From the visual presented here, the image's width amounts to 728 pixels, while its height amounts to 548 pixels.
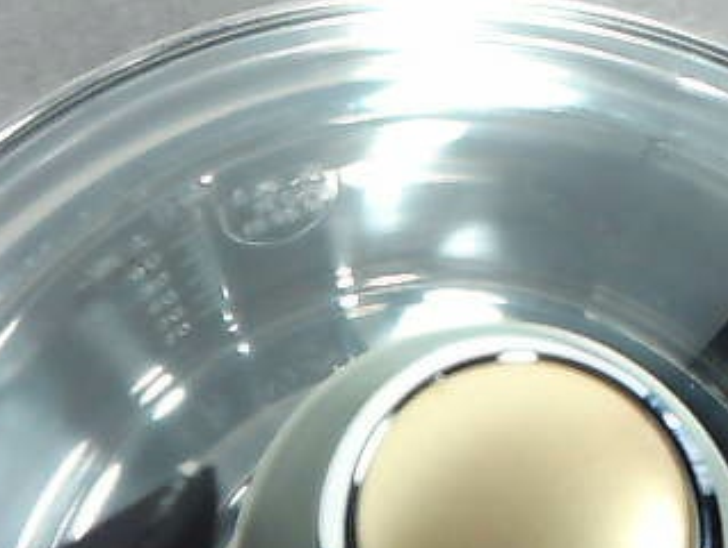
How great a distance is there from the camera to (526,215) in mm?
225

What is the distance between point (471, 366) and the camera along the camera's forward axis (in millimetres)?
123

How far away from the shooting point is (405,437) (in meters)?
0.119

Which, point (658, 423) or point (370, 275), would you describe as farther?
point (370, 275)

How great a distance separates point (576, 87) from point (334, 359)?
0.275 feet

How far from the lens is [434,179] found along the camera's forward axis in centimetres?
22.3

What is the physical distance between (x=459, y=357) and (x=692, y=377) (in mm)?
124

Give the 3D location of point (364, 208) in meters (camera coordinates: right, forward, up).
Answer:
(0.000, 0.227, 0.014)

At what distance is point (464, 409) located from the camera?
0.121 metres

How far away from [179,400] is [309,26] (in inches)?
3.42

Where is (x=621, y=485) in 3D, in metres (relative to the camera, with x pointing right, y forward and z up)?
(0.029, 0.115, -0.024)

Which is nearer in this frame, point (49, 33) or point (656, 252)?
point (656, 252)

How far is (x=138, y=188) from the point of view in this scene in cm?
21.2

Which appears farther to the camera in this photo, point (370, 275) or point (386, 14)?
point (370, 275)

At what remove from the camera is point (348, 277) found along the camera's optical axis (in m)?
0.237

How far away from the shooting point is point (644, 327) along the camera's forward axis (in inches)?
9.07

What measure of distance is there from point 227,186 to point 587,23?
0.269 feet

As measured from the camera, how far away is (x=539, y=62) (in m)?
0.213

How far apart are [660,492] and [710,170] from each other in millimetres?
113

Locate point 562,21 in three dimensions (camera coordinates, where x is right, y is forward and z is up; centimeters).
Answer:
(4.1, 21.2, 5.2)

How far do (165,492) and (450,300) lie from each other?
0.405ft

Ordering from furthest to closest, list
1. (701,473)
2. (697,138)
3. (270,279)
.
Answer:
(270,279) → (697,138) → (701,473)

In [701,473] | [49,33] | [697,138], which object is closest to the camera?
[701,473]
